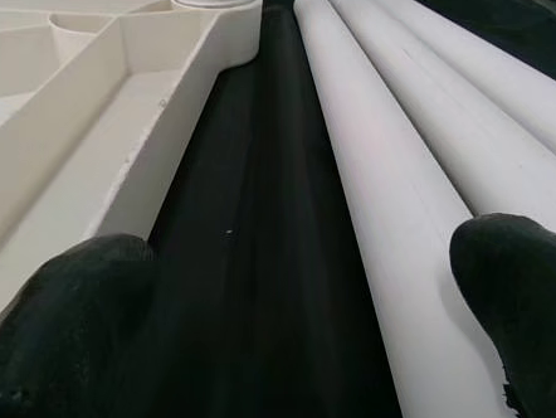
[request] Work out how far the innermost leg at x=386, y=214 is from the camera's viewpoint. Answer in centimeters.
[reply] 15.1
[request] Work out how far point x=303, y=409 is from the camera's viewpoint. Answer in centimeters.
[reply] 12.3
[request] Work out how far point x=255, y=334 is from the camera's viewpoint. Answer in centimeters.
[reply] 14.4
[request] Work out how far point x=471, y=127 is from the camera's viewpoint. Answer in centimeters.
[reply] 18.8
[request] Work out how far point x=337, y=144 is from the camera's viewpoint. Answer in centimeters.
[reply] 20.1
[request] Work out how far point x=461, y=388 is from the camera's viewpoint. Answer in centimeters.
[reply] 9.7
